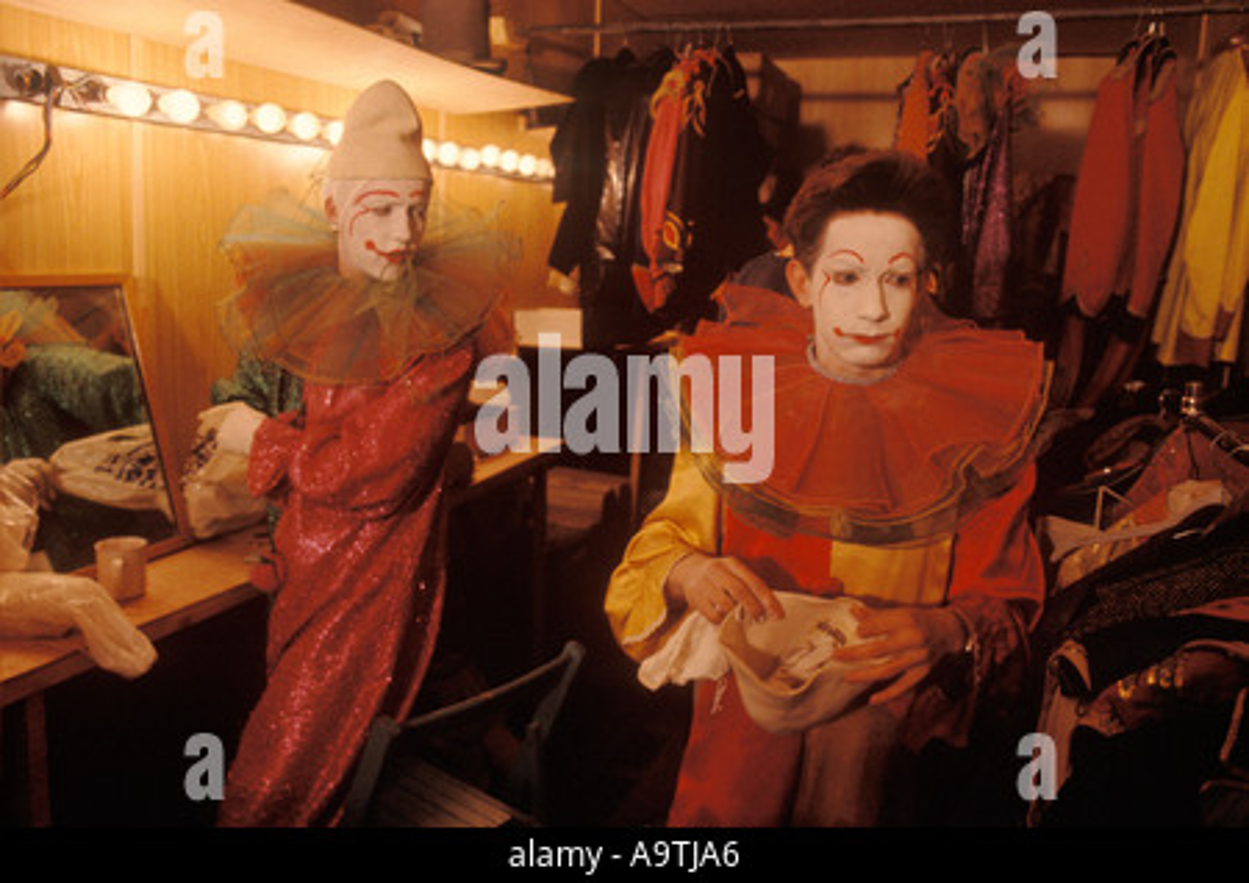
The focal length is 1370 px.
how wide would u say the pointed clown hat is
about 0.14 metres

I'm trying to tell which is farther from the camera, the black garment on hanger at column 606, row 192 or the pointed clown hat.
the black garment on hanger

